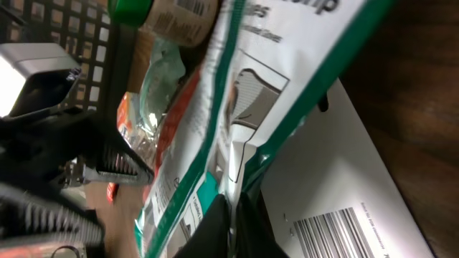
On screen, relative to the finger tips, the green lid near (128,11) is higher.
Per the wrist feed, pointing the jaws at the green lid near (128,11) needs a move up.
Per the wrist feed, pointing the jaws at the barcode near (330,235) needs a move down.
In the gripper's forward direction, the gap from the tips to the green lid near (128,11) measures 13.3 centimeters.
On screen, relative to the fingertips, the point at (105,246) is lower.
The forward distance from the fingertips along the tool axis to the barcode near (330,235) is 1.1 centimeters.
